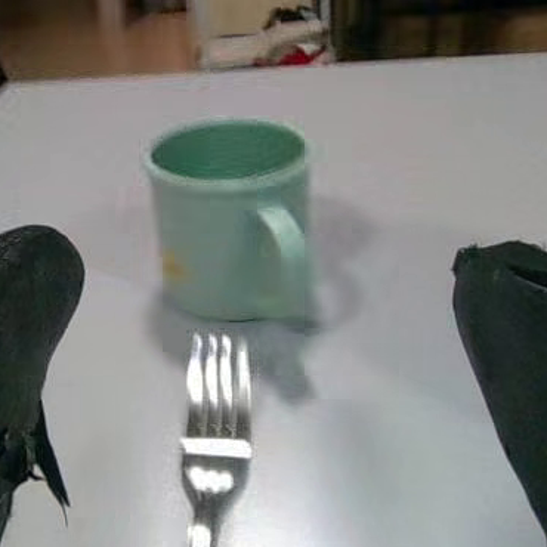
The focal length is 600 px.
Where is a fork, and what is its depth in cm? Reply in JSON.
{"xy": [215, 423], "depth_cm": 23.2}
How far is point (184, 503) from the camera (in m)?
0.21
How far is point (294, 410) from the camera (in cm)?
23.9
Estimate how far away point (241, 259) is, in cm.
25.8
